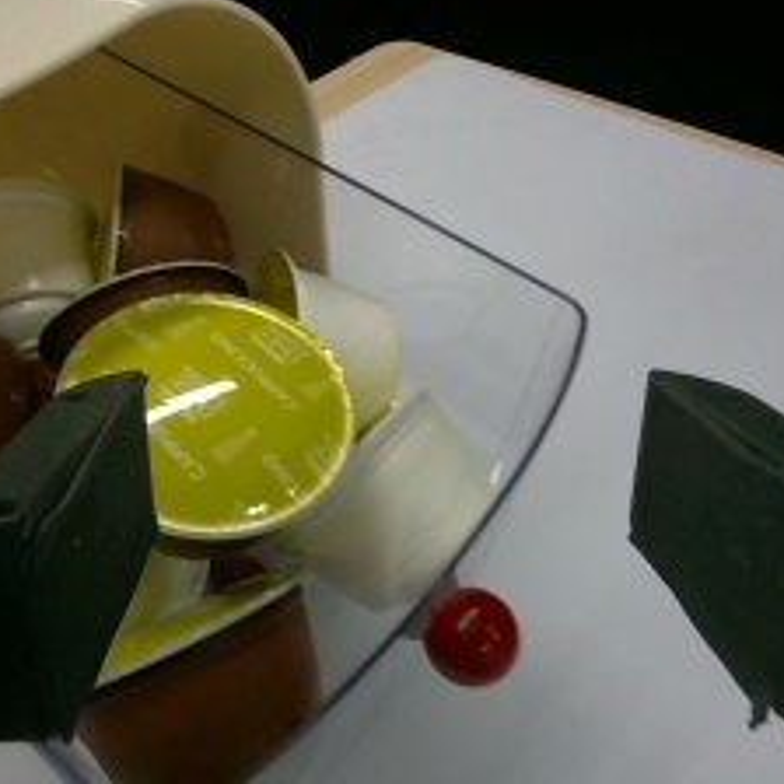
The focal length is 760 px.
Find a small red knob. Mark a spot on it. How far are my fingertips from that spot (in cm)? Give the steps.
Where the fingertips would meet: at (397, 414), depth ≈ 11.4 cm
Small red knob: at (470, 635), depth ≈ 13.1 cm
Forward = object depth − fingertip depth = 13.1 − 11.4 = 1.7 cm
Right of the fingertips ≈ 1.4 cm
Down from the fingertips ≈ 3.9 cm
Distance = √(forward² + right² + down²) = √(1.7² + 1.4² + 3.9²) = 4.5 cm
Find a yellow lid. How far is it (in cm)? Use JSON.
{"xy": [229, 407], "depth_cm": 13.6}
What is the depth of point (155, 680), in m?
0.137
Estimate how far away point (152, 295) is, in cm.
16.5
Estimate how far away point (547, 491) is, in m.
0.303
